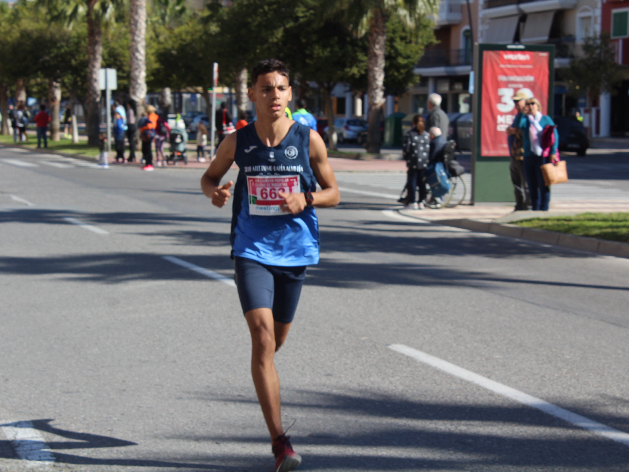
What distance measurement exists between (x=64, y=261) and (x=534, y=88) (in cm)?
926

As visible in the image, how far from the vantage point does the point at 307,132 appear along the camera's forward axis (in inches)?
160

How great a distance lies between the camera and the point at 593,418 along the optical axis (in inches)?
179

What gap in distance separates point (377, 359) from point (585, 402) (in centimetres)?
139

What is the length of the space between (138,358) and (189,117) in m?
55.7

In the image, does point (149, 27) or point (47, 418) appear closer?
point (47, 418)

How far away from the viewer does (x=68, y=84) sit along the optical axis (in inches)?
1812

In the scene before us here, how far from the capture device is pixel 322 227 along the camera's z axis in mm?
12945

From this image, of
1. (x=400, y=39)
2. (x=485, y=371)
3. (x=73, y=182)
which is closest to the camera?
(x=485, y=371)

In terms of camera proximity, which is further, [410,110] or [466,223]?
[410,110]

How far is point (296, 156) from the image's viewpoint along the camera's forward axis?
13.1 feet

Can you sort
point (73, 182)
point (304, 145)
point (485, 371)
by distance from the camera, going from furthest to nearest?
point (73, 182) > point (485, 371) > point (304, 145)

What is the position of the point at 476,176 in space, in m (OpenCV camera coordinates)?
(2.84, -1.04, 15.54)

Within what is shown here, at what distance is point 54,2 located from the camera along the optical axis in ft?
122

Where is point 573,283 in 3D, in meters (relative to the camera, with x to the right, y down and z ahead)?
(2.55, 0.46, 8.70)

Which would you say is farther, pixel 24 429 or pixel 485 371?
pixel 485 371

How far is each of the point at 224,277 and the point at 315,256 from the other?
468cm

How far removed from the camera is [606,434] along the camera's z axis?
4.31 m

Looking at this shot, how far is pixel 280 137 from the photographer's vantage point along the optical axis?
13.2 ft

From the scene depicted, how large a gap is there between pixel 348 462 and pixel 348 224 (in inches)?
372

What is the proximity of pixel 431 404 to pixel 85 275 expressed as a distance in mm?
4992

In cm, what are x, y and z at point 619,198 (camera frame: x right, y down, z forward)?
(609, -75, 1764)

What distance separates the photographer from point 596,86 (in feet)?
143
